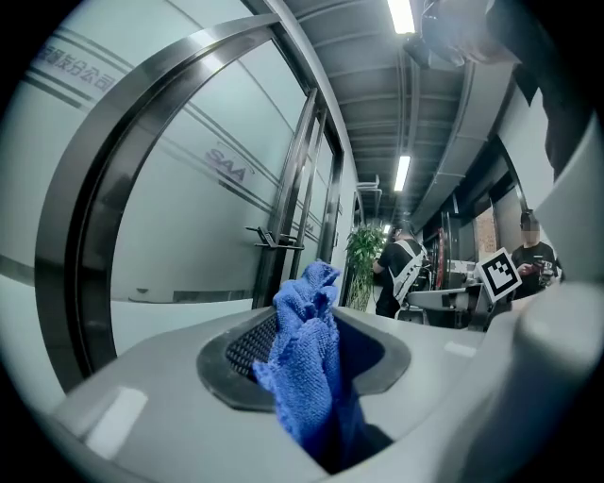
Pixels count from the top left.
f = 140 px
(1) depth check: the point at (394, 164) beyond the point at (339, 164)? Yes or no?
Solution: Yes.
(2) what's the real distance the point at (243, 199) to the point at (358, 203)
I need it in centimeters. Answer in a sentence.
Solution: The distance of the point at (243, 199) from the point at (358, 203) is about 316.9 centimetres.
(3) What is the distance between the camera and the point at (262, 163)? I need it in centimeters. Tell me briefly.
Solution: The point at (262, 163) sits 68.0 centimetres from the camera.
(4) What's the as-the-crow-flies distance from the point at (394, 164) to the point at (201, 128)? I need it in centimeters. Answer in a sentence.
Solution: The segment joining the point at (394, 164) and the point at (201, 128) has a length of 351.5 centimetres.
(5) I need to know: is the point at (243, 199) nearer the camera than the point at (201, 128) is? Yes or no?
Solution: No.
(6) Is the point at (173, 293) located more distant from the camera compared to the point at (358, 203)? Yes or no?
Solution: No.
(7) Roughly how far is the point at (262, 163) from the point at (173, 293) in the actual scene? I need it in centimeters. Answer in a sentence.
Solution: The straight-line distance between the point at (262, 163) and the point at (173, 293) is 69.8 centimetres.
